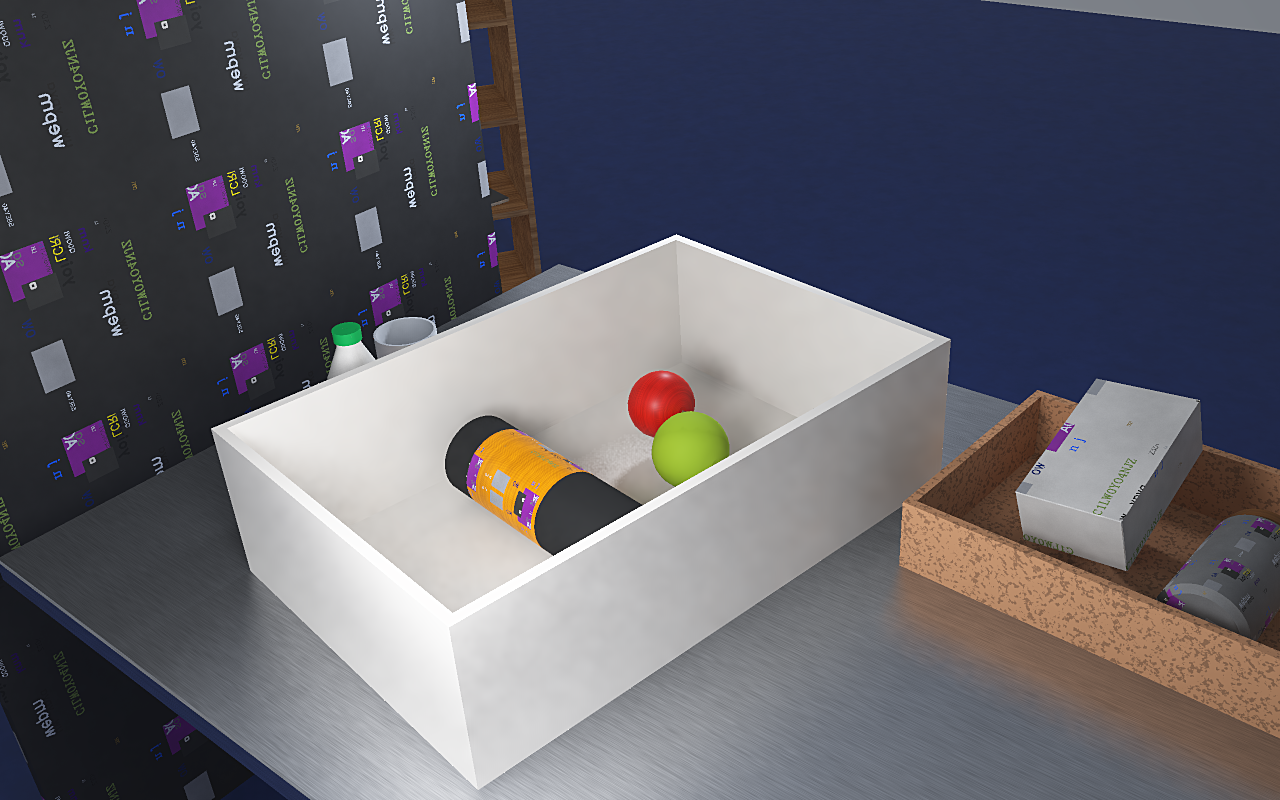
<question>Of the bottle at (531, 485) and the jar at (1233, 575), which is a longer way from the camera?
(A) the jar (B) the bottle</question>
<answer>B</answer>
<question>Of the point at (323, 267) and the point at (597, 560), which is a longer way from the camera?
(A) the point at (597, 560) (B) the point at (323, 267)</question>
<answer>B</answer>
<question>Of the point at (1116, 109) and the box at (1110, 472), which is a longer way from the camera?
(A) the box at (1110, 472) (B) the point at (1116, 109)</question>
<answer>B</answer>
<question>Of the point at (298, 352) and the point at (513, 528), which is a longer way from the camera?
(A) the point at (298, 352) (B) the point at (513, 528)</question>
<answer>A</answer>
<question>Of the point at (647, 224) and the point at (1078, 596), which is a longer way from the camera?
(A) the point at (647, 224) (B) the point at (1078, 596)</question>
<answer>A</answer>
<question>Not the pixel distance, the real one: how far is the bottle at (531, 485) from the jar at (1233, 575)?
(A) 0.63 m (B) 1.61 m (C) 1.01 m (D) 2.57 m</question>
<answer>A</answer>
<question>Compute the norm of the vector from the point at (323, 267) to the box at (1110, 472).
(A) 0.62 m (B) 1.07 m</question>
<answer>B</answer>
